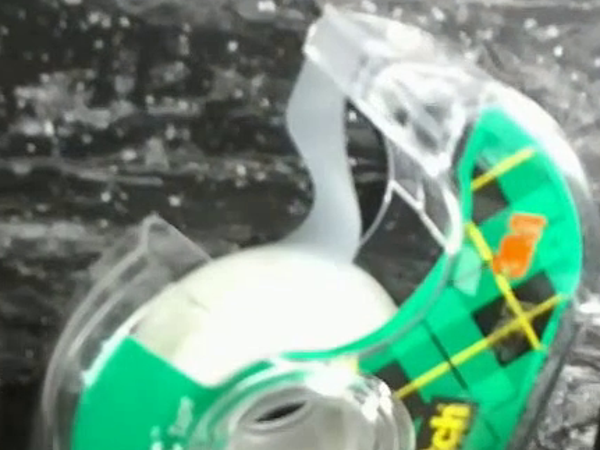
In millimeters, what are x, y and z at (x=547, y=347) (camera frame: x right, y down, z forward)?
(37, 19, 163)

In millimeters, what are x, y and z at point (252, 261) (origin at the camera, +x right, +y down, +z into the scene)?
(-8, 6, 159)

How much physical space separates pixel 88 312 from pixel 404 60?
0.060 m

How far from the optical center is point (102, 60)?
0.144 m

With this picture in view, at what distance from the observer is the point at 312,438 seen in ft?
0.527

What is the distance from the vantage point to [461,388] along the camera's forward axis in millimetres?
162

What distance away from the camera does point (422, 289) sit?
15.8cm

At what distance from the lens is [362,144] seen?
0.160 meters

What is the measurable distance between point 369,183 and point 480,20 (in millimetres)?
28

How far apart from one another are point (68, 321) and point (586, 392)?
0.318 ft

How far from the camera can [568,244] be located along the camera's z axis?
157mm

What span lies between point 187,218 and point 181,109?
17 millimetres

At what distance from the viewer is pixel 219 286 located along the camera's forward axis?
15.5cm

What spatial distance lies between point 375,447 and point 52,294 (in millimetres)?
56

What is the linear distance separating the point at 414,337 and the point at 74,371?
5.1 cm

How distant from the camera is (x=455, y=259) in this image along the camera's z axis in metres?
0.155

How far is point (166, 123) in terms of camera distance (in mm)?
151

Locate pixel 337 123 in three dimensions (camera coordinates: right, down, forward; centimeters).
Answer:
(0.5, -1.5, 15.8)
